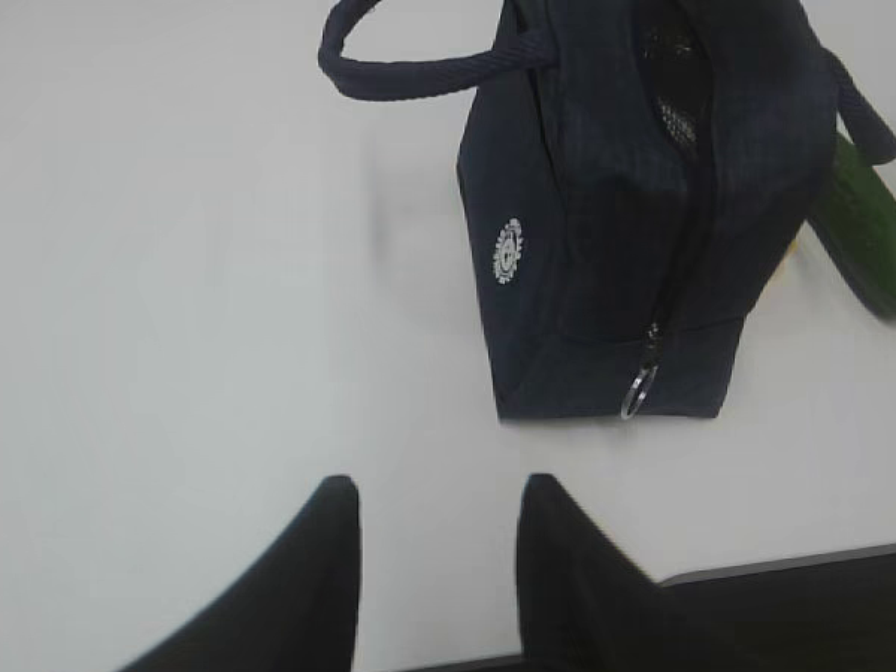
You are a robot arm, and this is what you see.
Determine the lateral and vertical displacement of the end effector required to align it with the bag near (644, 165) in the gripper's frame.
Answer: 8 centimetres right / 3 centimetres up.
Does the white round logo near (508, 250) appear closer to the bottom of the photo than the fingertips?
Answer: No.
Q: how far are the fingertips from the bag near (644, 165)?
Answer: Roughly 21 centimetres.
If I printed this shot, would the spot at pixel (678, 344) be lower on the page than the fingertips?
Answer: No.
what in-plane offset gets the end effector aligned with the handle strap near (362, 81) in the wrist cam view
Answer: 3 centimetres left / 6 centimetres up.
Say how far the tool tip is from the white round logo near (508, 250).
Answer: Roughly 28 centimetres.
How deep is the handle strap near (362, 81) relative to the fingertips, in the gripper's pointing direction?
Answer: Roughly 25 centimetres.
